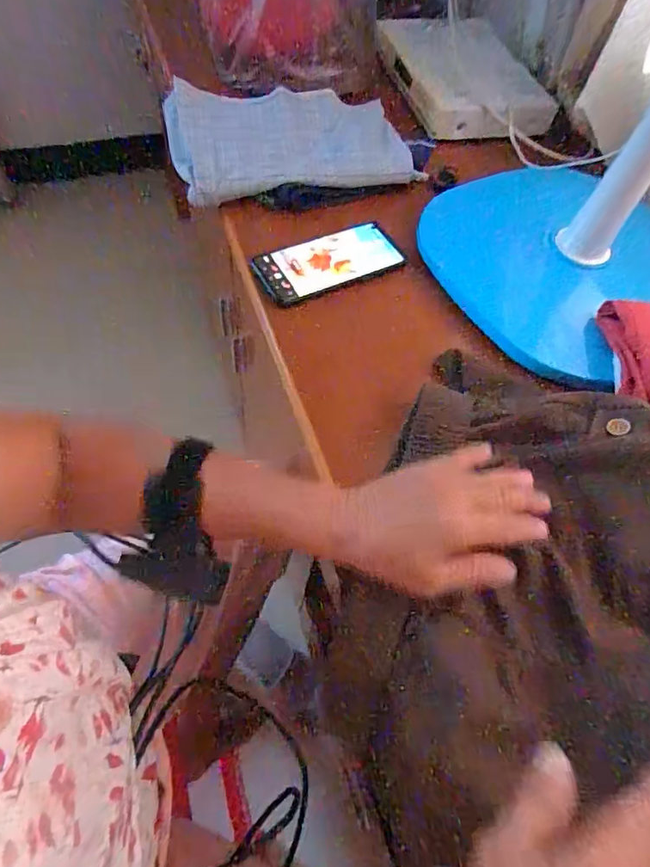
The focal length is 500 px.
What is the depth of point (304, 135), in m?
0.602
